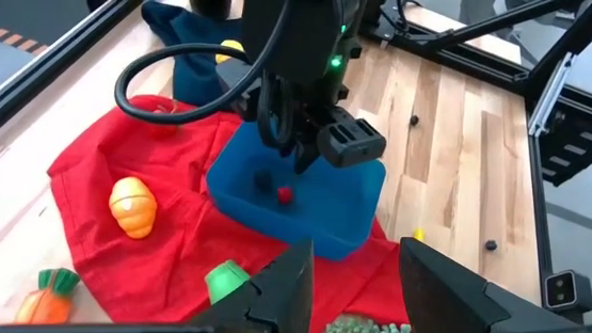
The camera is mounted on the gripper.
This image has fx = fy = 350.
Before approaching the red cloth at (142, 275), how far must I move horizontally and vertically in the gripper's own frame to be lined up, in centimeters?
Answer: left: 21.1 cm, down: 14.9 cm
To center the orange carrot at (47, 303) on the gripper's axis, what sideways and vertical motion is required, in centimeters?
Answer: left: 26.4 cm, down: 14.1 cm
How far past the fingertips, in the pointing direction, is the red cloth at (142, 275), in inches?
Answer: approximately 8.5 in
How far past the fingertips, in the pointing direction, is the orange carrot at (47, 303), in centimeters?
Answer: approximately 15.8 cm
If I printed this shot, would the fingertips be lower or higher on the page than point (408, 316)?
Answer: higher
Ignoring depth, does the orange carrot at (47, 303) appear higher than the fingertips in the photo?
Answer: no
